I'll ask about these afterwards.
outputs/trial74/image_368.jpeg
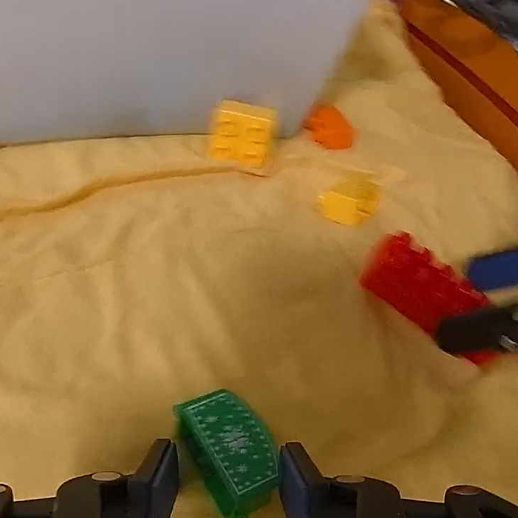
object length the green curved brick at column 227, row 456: 3.8 centimetres
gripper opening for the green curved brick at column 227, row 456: 2.5 centimetres
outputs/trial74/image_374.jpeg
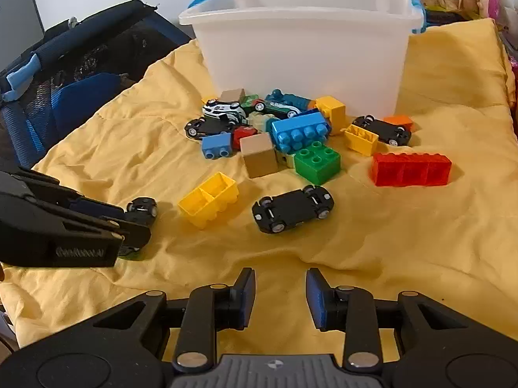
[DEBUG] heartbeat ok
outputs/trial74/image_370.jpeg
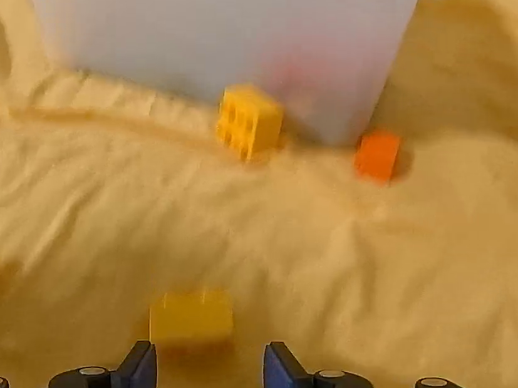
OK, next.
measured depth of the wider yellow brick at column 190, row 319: 17.5 centimetres
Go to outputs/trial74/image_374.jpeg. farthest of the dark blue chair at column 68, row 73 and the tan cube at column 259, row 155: The dark blue chair
